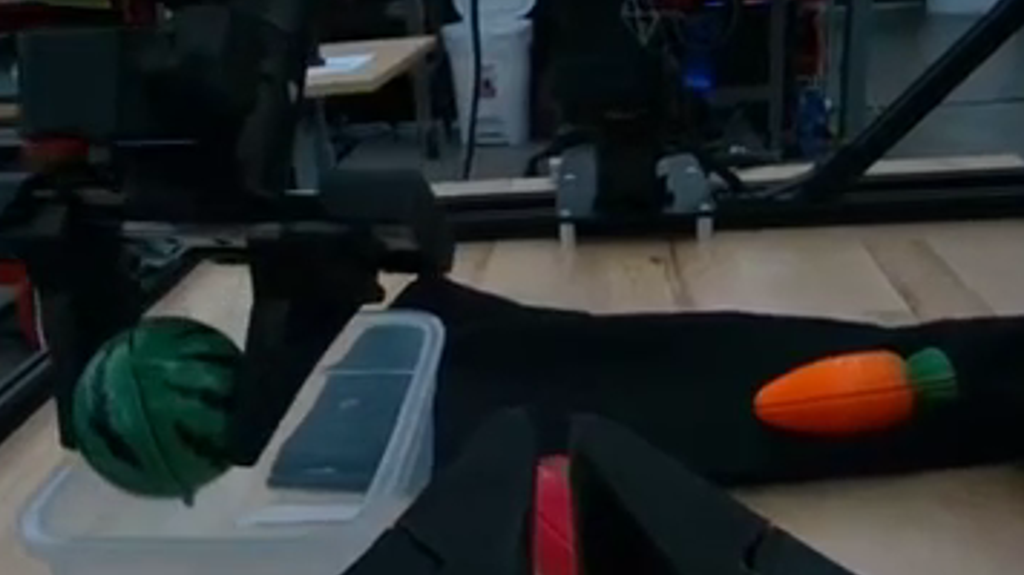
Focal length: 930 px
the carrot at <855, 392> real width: 0.038 m
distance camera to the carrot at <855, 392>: 0.443 m
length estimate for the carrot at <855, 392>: 0.095 m
